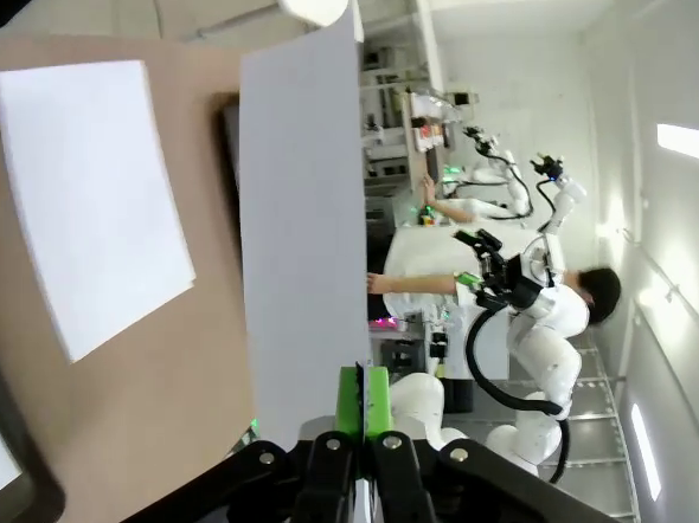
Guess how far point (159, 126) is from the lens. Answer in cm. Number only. 48.7
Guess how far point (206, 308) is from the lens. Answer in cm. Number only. 57.5
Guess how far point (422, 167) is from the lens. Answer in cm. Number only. 222.6
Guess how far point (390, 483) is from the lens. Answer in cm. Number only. 8.3
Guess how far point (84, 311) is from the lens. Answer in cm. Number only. 38.2
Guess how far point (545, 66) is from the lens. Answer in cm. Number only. 453.2
